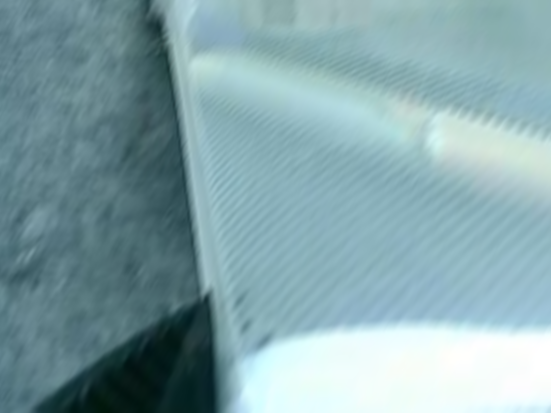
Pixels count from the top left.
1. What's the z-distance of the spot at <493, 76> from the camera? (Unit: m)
0.247m
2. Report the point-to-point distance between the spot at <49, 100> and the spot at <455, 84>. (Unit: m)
0.131m
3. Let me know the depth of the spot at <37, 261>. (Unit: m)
0.264m
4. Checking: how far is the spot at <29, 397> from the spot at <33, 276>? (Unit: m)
0.039m
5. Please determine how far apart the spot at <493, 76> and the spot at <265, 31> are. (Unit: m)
0.072m
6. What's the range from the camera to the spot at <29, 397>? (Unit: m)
0.261m
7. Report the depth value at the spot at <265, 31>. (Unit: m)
0.262m
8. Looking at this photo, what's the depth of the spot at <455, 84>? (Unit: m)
0.246m
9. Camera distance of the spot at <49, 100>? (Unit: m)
0.269m
